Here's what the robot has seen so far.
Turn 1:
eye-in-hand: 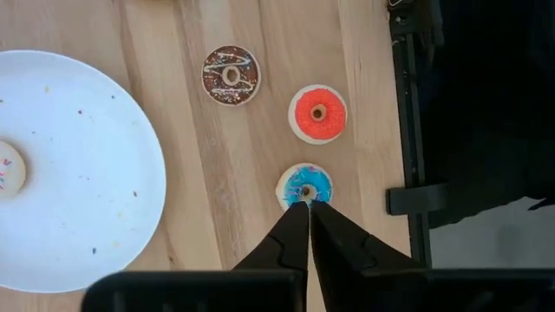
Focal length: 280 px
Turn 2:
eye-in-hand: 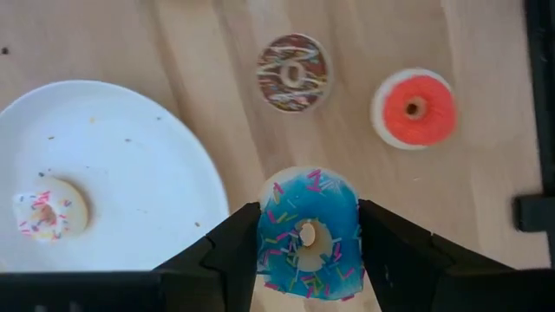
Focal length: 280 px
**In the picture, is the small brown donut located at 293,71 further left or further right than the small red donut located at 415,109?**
Left

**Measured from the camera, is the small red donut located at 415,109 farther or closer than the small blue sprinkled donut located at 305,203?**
Farther

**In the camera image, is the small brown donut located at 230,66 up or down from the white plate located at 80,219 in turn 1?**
Up

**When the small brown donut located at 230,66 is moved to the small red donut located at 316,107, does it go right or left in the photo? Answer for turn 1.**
Right

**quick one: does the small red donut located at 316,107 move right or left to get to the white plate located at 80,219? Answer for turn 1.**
Left

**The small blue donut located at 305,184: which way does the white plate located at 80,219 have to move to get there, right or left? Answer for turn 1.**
Right

